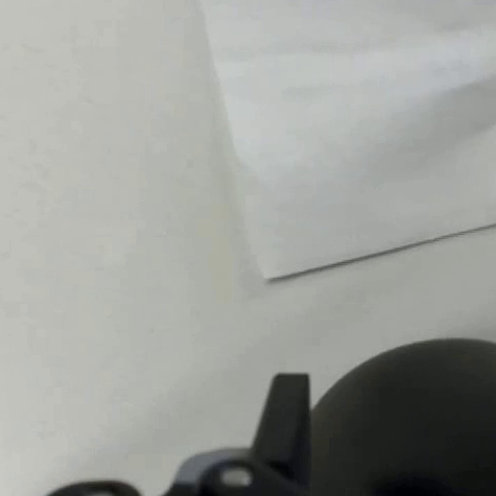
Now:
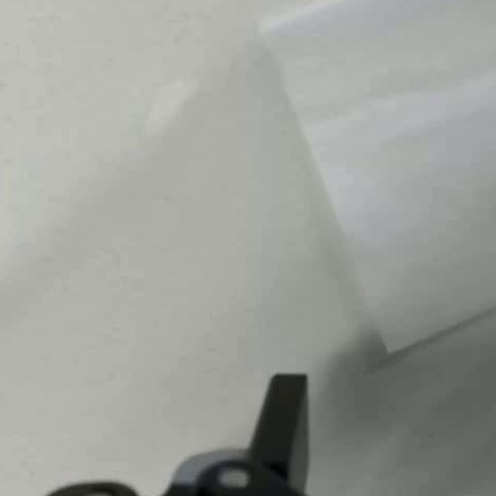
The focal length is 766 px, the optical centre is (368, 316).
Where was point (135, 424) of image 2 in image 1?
[20, 304]
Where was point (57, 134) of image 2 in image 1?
[5, 23]
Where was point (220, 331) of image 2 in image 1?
[116, 230]
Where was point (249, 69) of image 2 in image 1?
[179, 5]
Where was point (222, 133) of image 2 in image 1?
[148, 53]
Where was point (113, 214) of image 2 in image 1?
[39, 103]
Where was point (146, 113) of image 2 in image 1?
[86, 22]
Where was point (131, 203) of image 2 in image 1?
[57, 96]
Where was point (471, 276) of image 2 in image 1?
[345, 224]
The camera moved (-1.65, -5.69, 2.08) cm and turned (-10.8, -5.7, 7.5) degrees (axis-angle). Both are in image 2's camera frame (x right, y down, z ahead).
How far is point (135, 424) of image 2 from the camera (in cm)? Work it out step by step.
Same point in image 1: (20, 304)
Lens distortion: small
Corrected for the turn = (20, 304) rotated by (10.8, 5.7, -7.5) degrees = (96, 201)
Disparity in y = 201 - 424 = -223 px
Pixels from centre = 201 - 316 = -115 px
Depth = (focal length * move down - pixels from centre * move ahead) / disparity = (766 * (-5.69) - (-115) * 2.08) / (-223) = (-4358.54 - (-239.2)) / (-223) = -4119.34 / (-223) = 18.5 cm
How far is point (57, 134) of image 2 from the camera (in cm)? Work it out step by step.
Same point in image 1: (5, 23)
Lens distortion: small
Corrected for the turn = (5, 23) rotated by (10.8, 5.7, -7.5) degrees = (22, -89)
Disparity in y = -89 - 134 = -223 px
Pixels from centre = -89 - 316 = -405 px
Depth = (focal length * move down - pixels from centre * move ahead) / disparity = (766 * (-5.69) - (-405) * 2.08) / (-223) = (-4358.54 - (-842.4)) / (-223) = -3516.14 / (-223) = 15.8 cm
